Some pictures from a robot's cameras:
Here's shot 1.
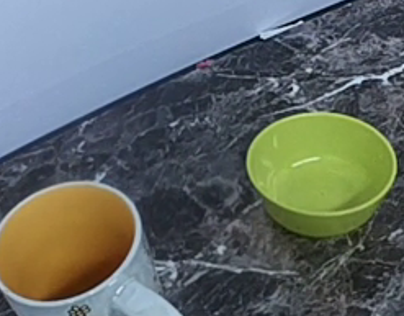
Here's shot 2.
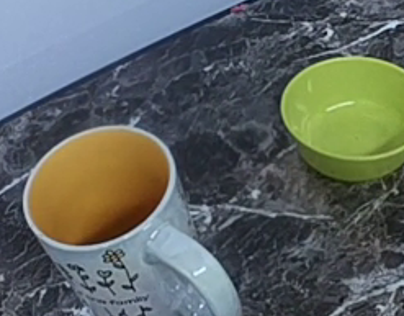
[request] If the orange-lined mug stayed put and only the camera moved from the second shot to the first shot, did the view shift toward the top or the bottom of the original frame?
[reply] The top.
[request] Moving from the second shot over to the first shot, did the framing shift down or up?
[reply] Up.
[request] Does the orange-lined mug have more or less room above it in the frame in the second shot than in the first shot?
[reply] Less.
